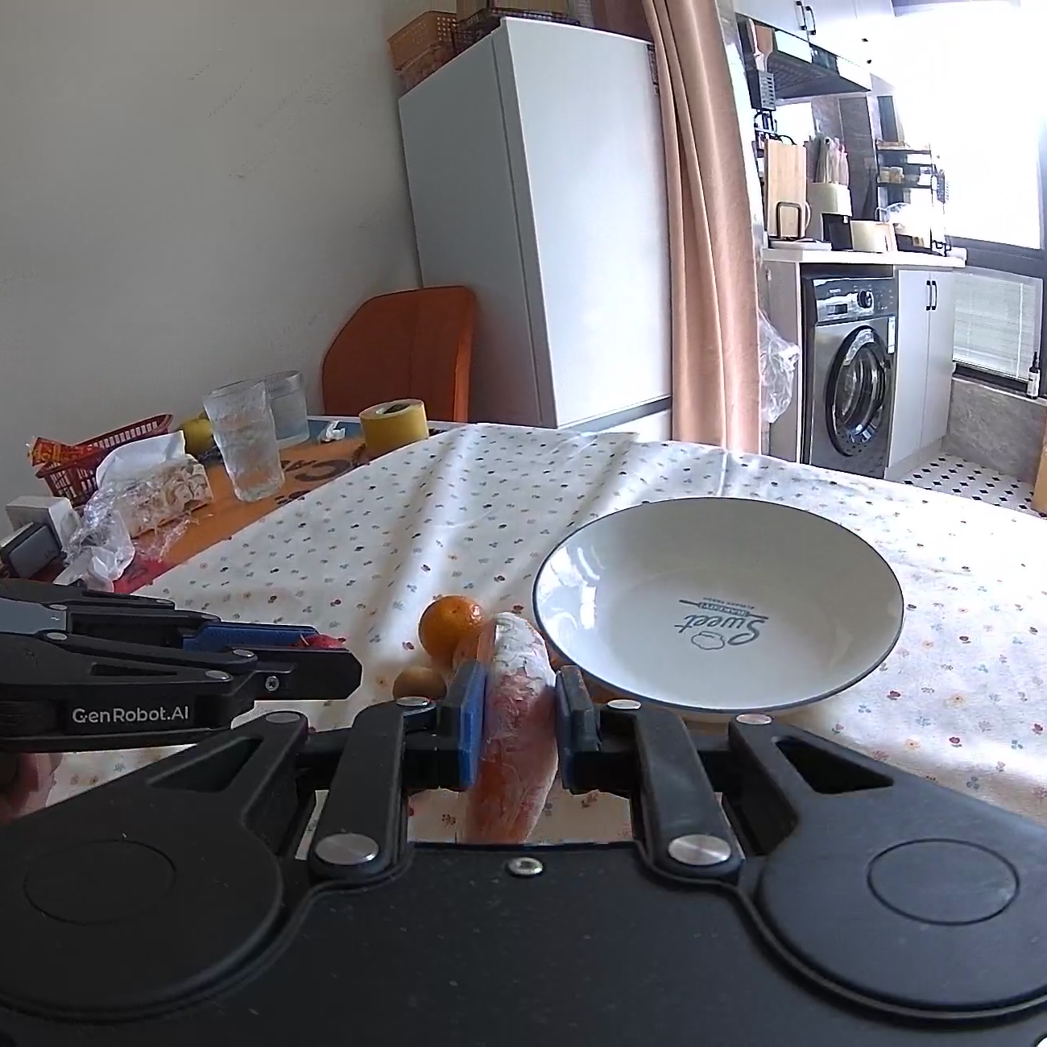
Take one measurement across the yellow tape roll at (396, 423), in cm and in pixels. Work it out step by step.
Physical span ≈ 7.8 cm
Edges: (364, 435), (426, 415)
Span in the image = √((426 - 364)² + (435 - 415)²) = 65 px
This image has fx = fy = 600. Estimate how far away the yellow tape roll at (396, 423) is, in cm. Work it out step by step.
Depth = focal length · physical span / span in the image = 600 · 7.8 / 65 = 72.0 cm
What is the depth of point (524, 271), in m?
1.101
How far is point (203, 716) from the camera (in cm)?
14.1
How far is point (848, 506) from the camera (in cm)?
45.5
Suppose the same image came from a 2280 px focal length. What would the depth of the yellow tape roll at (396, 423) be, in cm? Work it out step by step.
Depth = focal length · physical span / span in the image = 2280 · 7.8 / 65 = 273.6 cm
